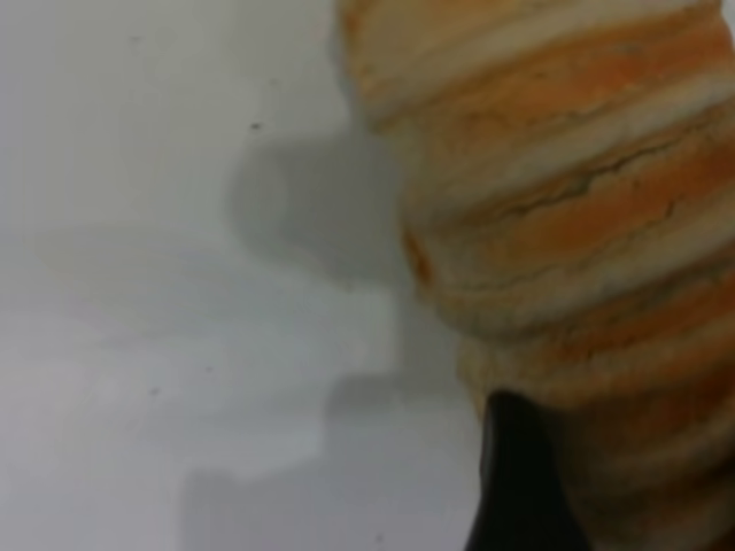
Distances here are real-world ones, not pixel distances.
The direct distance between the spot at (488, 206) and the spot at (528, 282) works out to 0.014 metres.
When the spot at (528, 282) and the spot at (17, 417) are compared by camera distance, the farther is the spot at (17, 417).
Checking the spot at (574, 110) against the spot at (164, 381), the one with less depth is the spot at (574, 110).
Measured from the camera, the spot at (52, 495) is 0.150 metres away.
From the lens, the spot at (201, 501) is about 0.150 metres away.
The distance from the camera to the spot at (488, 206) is 0.114 metres.
